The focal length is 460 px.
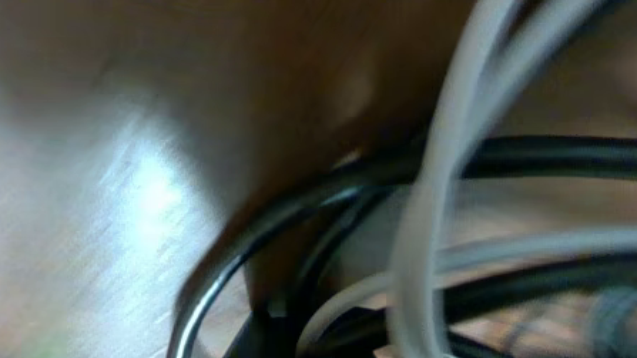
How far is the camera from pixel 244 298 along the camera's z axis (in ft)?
0.299

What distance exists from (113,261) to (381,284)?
0.048 metres

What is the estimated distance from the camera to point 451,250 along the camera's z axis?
9.0cm

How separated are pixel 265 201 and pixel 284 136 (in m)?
0.014

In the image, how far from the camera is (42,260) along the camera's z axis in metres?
0.072

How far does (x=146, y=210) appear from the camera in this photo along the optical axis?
68 millimetres

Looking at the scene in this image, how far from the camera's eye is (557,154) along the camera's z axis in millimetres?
70

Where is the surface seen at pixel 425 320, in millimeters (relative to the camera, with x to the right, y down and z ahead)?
(19, 25, 84)

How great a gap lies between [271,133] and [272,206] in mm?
16

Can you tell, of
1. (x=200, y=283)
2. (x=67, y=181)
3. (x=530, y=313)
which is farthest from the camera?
(x=530, y=313)

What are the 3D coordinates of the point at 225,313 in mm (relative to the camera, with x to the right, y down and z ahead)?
(-19, 27, 94)

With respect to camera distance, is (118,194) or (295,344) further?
(295,344)

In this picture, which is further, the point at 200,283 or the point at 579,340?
the point at 579,340

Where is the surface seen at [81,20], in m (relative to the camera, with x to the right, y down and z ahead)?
(-0.024, -0.016, 0.045)

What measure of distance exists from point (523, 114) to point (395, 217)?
1.03 inches

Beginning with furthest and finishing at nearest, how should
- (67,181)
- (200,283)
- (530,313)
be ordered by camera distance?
(530,313) → (200,283) → (67,181)

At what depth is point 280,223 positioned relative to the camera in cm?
7.3

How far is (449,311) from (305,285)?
0.091ft

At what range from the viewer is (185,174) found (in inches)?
2.52

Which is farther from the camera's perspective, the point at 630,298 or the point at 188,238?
the point at 630,298

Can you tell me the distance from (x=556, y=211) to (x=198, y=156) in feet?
0.218

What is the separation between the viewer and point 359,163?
0.070 meters

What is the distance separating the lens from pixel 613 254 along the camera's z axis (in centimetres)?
9.0
